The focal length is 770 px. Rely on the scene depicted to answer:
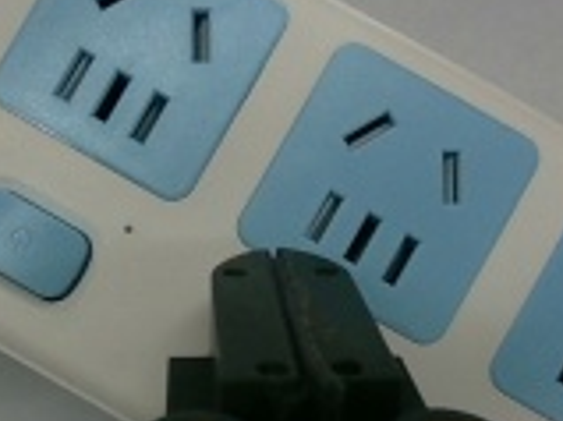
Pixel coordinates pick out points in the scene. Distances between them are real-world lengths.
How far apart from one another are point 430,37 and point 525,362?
0.065 metres

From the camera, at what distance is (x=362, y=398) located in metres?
0.074

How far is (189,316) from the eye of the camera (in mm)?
115

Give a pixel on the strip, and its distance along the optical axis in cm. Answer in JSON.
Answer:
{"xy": [295, 157], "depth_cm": 12.1}

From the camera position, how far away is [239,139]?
4.71 inches

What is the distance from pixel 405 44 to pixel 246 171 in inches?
1.27

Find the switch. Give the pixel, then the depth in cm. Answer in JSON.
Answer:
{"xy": [30, 245], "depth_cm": 11.2}

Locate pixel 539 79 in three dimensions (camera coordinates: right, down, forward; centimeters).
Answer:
(4.8, -2.4, 15.2)

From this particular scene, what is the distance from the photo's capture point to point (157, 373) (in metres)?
0.113

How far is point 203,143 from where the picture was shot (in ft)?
0.391

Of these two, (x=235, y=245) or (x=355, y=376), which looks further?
(x=235, y=245)

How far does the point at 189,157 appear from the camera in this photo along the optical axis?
0.389 feet

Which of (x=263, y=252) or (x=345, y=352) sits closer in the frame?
(x=345, y=352)

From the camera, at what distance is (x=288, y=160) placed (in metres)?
0.121

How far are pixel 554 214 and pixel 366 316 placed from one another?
0.050m

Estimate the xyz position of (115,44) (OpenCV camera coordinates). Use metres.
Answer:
(-0.026, -0.026, 0.119)

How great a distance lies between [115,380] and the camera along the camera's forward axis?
11.2cm
